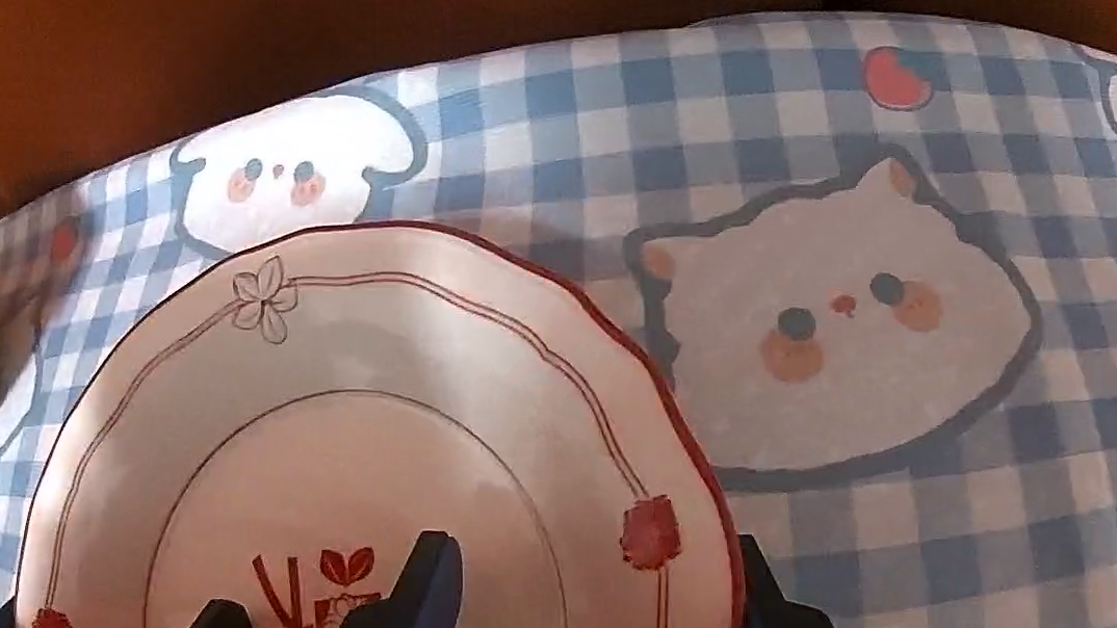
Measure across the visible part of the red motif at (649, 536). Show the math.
Physical span ≈ 1.2 cm
Edge pixels: (640, 500), (657, 568)
Apparent span = √((657 − 640)² + (568 − 500)²) = 70 px
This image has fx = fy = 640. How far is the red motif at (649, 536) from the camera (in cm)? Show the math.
Depth = focal length × physical span ÷ apparent span = 640 × 1.2 ÷ 70 = 11.0 cm
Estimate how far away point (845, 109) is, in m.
0.164
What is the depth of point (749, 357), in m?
0.147
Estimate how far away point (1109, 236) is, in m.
0.142
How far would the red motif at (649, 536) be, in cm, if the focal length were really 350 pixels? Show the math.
Depth = focal length × physical span ÷ apparent span = 350 × 1.2 ÷ 70 = 6.0 cm
